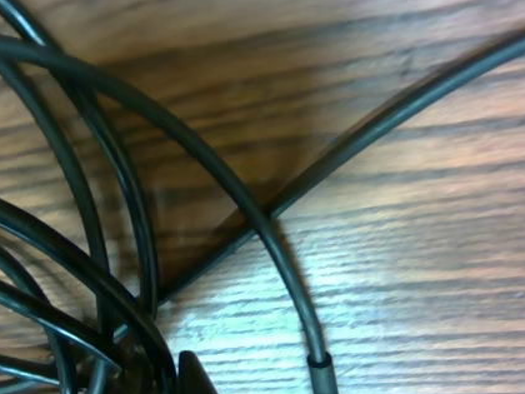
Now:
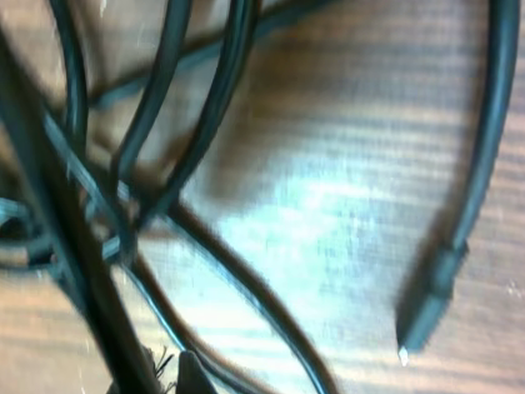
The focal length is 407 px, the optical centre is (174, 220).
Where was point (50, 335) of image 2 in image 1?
out of view
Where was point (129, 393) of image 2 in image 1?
on the gripper
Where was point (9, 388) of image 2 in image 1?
out of view
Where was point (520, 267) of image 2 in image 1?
out of view
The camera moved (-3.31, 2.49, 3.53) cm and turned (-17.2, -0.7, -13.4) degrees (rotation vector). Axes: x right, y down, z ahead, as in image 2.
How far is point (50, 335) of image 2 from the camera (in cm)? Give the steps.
Match in image 1: out of view, so can't triangulate
Depth ≈ 17.9 cm
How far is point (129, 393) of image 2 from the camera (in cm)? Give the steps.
Match in image 1: it moves with the camera, so can't triangulate
Depth ≈ 6.8 cm
